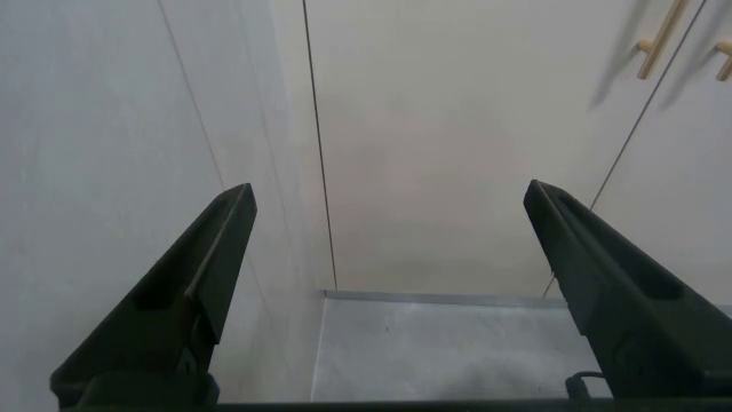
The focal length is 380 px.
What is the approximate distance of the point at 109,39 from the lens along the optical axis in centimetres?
16.7

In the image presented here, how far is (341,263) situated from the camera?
672mm

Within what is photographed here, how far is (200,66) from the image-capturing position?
0.249m

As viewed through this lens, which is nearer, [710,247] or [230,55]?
[230,55]

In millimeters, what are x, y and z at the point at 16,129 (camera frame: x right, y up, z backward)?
(-121, 28, -127)

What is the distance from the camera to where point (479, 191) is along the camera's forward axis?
20.33 inches

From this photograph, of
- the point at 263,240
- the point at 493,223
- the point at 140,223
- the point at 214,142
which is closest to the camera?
the point at 140,223

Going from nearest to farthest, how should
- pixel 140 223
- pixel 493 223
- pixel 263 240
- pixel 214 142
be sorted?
1. pixel 140 223
2. pixel 214 142
3. pixel 263 240
4. pixel 493 223

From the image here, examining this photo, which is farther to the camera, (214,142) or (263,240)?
(263,240)

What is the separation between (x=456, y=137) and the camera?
1.514 ft

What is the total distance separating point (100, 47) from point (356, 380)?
0.705 metres

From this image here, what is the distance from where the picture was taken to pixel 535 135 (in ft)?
1.488

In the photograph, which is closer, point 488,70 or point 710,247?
point 488,70

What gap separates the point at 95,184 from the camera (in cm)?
16.3

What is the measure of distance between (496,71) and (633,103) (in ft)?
0.539

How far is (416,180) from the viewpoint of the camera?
1.673 ft

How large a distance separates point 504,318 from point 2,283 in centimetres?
85.4

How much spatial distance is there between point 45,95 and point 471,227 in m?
0.516

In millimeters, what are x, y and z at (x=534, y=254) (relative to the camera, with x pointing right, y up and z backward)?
(276, -71, -608)

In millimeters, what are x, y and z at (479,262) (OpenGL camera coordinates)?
(190, -85, -623)

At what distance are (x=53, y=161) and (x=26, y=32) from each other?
0.046m

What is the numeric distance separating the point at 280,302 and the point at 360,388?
0.351 meters

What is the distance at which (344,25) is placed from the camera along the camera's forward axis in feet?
1.243
